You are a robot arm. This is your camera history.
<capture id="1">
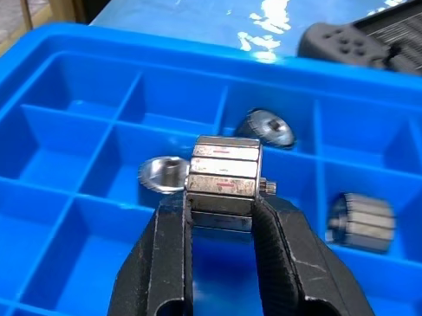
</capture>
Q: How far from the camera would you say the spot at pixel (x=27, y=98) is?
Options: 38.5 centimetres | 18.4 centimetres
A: 18.4 centimetres
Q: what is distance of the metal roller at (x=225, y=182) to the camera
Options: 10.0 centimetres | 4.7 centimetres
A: 10.0 centimetres
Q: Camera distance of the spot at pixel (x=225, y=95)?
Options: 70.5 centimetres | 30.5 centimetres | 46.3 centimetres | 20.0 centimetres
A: 20.0 centimetres
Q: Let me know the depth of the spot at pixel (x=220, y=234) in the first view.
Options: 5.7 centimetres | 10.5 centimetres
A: 10.5 centimetres
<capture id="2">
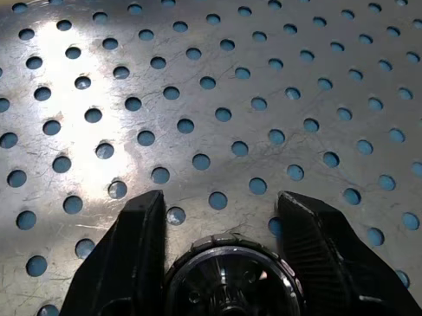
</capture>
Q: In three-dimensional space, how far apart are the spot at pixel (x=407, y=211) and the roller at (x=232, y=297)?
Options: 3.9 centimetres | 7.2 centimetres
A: 7.2 centimetres
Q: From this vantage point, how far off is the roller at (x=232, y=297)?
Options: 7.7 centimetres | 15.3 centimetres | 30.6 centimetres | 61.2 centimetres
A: 7.7 centimetres
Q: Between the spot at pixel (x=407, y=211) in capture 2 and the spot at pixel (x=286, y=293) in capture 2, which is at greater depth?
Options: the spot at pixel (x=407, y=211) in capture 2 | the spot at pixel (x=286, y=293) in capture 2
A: the spot at pixel (x=407, y=211) in capture 2
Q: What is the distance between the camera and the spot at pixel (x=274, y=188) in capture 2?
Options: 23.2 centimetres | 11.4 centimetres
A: 11.4 centimetres
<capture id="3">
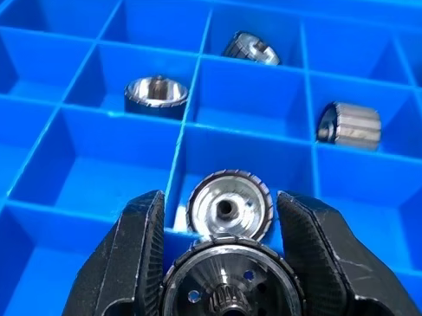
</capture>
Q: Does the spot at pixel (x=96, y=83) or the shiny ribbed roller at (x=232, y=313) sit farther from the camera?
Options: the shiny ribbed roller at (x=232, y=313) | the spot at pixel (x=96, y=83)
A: the spot at pixel (x=96, y=83)
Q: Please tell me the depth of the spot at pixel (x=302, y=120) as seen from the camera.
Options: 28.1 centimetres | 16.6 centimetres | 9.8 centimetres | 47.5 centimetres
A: 16.6 centimetres
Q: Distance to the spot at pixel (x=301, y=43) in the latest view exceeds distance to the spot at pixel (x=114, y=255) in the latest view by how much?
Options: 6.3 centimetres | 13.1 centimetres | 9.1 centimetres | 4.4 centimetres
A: 13.1 centimetres
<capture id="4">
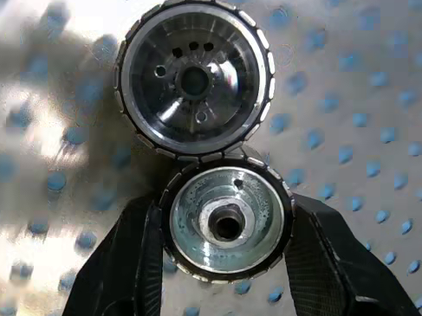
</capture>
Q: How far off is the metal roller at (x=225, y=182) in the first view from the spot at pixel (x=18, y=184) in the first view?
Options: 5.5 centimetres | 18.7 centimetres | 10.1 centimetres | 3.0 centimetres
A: 10.1 centimetres
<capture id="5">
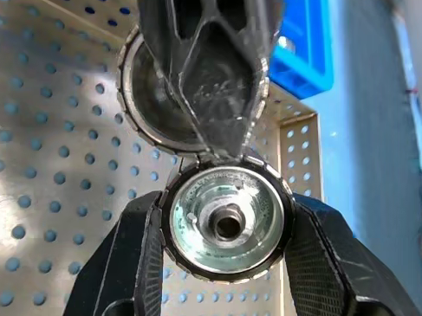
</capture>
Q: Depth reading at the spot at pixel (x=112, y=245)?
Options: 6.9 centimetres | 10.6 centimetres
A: 6.9 centimetres
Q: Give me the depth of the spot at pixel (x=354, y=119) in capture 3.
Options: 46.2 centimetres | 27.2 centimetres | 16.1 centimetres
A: 16.1 centimetres
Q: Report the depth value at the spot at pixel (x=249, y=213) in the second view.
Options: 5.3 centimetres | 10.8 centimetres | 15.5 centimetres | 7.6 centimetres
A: 10.8 centimetres
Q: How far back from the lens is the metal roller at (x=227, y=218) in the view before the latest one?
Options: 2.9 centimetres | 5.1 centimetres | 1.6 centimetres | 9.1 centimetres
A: 9.1 centimetres
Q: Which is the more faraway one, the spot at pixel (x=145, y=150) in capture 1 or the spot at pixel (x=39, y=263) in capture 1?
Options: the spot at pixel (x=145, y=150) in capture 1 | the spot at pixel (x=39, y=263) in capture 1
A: the spot at pixel (x=145, y=150) in capture 1
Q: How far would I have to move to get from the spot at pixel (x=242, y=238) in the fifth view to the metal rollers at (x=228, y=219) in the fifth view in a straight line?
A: 0.7 centimetres
